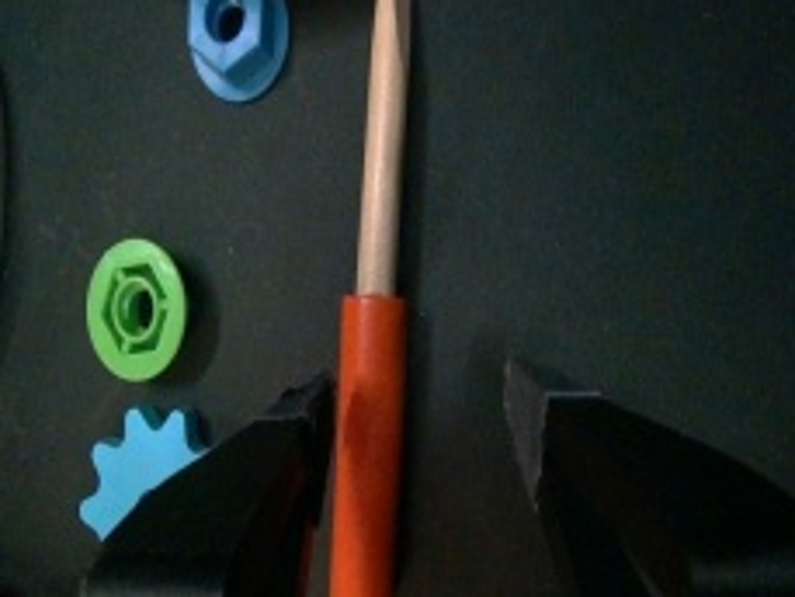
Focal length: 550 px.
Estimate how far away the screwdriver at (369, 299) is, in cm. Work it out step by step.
True size ≈ 1.6 cm
Edges: (345, 299), (404, 301)
Apparent size = √((404 - 345)² + (301 - 299)²) = 59 px
Depth = focal length × true size / apparent size = 550 × 1.6 / 59 = 14.9 cm
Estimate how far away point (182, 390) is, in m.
0.168
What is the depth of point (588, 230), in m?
0.151
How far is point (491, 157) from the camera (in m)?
0.155
